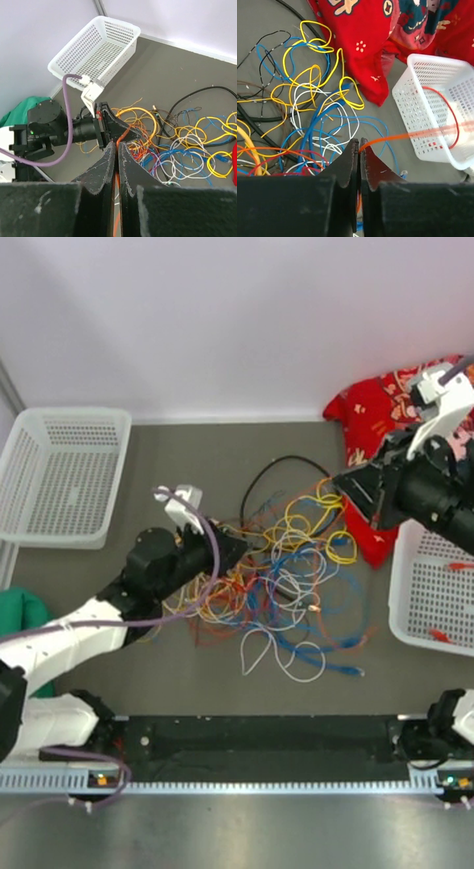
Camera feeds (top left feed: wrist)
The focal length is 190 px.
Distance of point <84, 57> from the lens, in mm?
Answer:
Approx. 902 millimetres.
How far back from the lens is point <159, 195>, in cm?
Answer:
Approx. 3.3 centimetres.
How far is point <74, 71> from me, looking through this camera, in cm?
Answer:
Approx. 88.7 centimetres.
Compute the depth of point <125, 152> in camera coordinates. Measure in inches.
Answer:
Approx. 4.6 inches.
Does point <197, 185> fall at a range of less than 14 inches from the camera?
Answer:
No.
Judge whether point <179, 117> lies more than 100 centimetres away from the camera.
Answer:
No.
